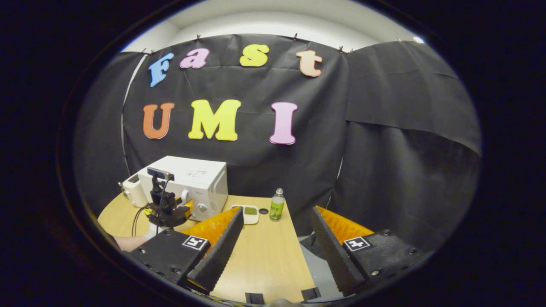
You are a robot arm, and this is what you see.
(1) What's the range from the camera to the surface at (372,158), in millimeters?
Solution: It's roughly 651 millimeters from the lens.
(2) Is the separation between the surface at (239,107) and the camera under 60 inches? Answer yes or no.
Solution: Yes.
